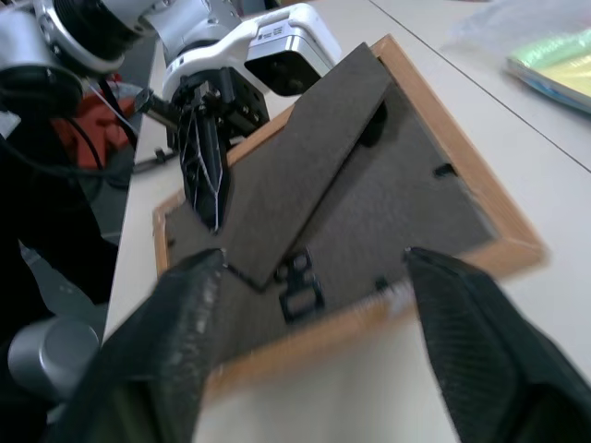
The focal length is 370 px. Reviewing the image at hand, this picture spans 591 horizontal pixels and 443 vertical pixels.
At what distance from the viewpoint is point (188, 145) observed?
210mm

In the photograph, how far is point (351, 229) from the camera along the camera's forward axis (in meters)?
0.139

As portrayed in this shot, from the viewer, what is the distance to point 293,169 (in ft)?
0.530

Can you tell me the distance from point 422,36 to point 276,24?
34.6 cm

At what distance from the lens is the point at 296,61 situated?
19.7cm

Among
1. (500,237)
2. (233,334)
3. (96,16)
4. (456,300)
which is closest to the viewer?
(456,300)

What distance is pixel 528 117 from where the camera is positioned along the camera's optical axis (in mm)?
320

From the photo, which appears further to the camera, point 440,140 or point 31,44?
point 31,44

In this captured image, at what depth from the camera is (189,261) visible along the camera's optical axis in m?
0.089

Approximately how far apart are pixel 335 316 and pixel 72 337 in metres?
0.342

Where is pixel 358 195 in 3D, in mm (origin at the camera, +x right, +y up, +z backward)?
(26, 10, -142)

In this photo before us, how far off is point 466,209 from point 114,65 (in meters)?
0.298

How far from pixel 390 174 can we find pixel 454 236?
0.114 ft

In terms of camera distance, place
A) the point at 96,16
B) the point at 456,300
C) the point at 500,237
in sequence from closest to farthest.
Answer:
the point at 456,300 → the point at 500,237 → the point at 96,16

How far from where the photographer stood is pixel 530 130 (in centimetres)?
30.8

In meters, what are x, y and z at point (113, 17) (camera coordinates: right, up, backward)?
(-0.125, 0.143, -0.254)

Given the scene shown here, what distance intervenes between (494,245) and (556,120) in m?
0.280

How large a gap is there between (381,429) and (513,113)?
296mm

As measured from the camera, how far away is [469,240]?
0.369ft

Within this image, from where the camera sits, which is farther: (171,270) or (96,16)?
(96,16)

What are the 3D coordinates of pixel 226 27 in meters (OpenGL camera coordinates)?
(-0.046, 0.139, -0.259)

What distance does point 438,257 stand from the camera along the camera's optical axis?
3.45 inches

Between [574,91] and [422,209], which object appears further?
[574,91]
